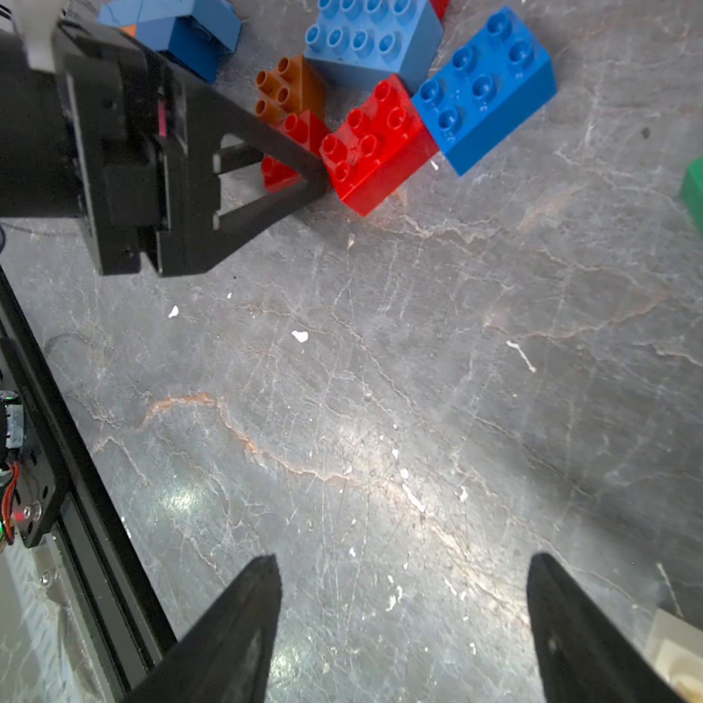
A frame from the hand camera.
Does moving the gripper forward 4 inches result in the fingertips passing the orange square brick located at x=292, y=89?
[a] No
[b] Yes
[a]

Does shifting the gripper rightward move it away from the orange square brick located at x=292, y=89?
[a] Yes
[b] No
[a]

